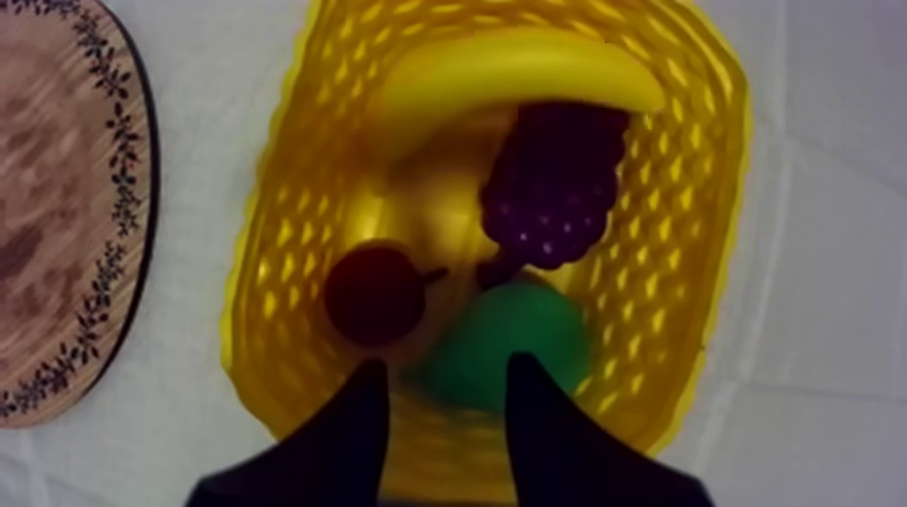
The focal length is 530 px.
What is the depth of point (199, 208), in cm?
26.6
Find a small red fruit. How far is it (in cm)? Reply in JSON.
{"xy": [374, 290], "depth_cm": 24.8}
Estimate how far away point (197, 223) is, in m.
0.266
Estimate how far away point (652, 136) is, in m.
0.236
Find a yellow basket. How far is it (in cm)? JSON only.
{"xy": [709, 202], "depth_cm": 20.6}
